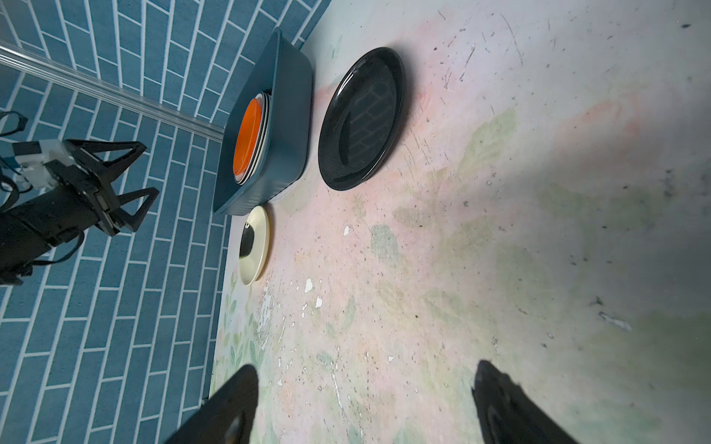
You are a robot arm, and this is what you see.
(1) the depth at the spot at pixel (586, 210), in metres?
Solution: Maybe 0.135 metres.
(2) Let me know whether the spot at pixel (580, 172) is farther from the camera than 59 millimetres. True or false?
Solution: True
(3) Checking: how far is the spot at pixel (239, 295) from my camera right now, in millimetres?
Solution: It's roughly 568 millimetres from the lens.
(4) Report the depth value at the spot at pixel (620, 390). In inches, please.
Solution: The camera is 4.5 inches from the spot at pixel (620, 390).
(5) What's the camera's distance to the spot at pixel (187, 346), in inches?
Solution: Looks like 26.6 inches.
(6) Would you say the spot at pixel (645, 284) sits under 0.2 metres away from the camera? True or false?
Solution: True
